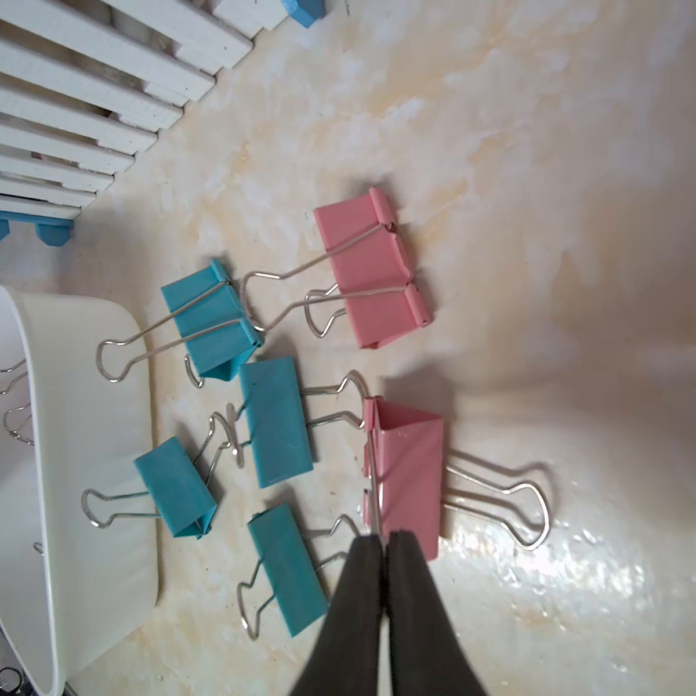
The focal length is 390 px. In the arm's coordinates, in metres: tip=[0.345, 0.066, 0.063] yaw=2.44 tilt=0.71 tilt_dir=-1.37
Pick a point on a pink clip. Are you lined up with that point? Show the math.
Pink clip: at (410, 477)
Spot straight below the gripper: (467, 489)
Offset right in the image ≈ -0.014 m
Offset up in the image ≈ 0.005 m
Image right, in the arm's axes = (cos(yaw), sin(yaw)) = (cos(2.44), sin(2.44)) = (-0.764, 0.645)
Image up, in the arm's axes = (-sin(yaw), cos(yaw)) = (-0.645, -0.764)
Move = offset right × image right + offset up × image up = -0.014 × (-0.764, 0.645) + 0.005 × (-0.645, -0.764) = (0.007, -0.013) m
New position = tip + move = (0.345, 0.066) + (0.007, -0.013) = (0.352, 0.053) m
Distance to move = √(0.007² + (-0.013)²) = 0.015 m
Lined up (within 0.02 m)? 0.015 < 0.02, so yes
